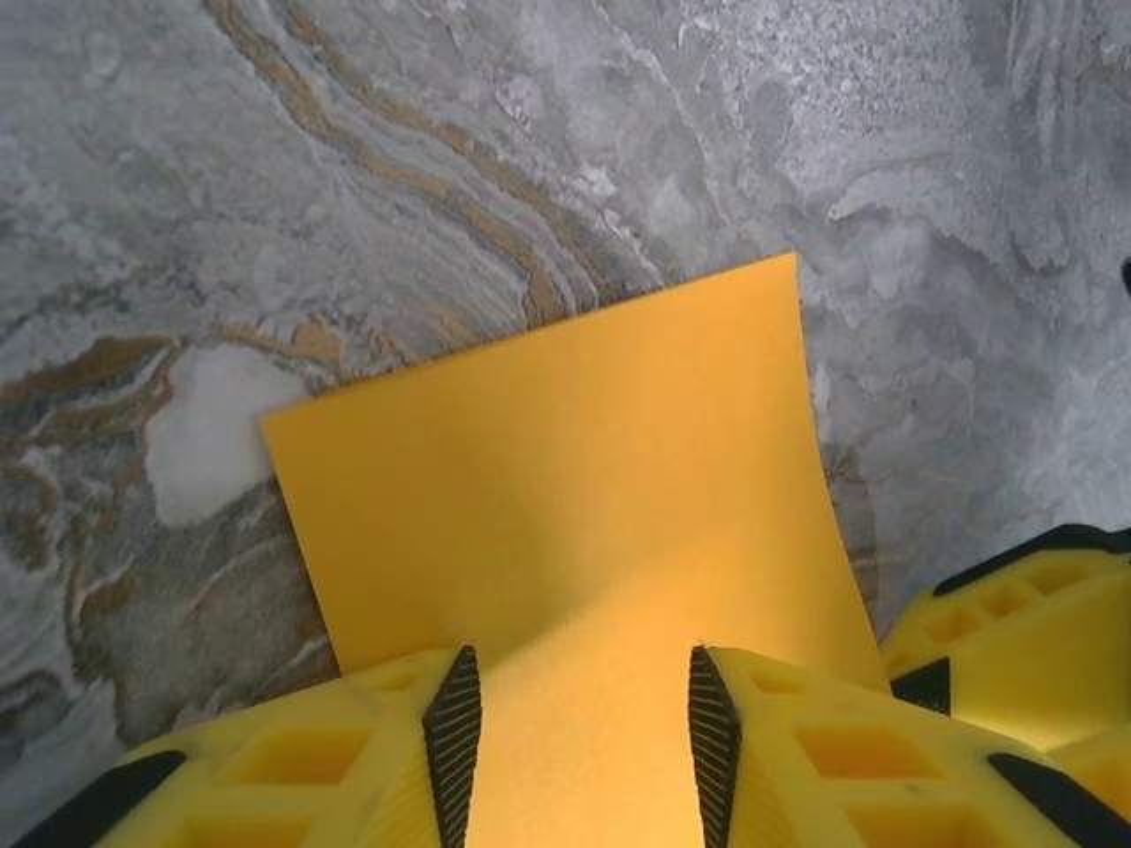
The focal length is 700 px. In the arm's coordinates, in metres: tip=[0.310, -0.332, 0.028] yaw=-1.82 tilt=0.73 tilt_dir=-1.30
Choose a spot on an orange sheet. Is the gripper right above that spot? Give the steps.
Orange sheet: pixel (587, 499)
Going straight down, the gripper lands at: (537, 656)
Offset right in the picture ≈ 0.009 m
Offset up in the picture ≈ 0.023 m
Picture right, in the arm's axes = (cos(yaw), sin(yaw)) = (cos(-1.82), sin(-1.82)) = (-0.247, -0.969)
Picture up, in the arm's axes = (-sin(yaw), cos(yaw)) = (0.969, -0.247)
Move = offset right * picture right + offset up * picture up = 0.009 * (-0.247, -0.969) + 0.023 * (0.969, -0.247) = (0.020, -0.014) m
Target = tip + move = (0.310, -0.332) + (0.020, -0.014) = (0.330, -0.346) m
Distance to move = sqrt(0.020^2 + (-0.014)^2) = 0.024 m
Lined up (within 0.02 m)? 0.024 >= 0.02, so no
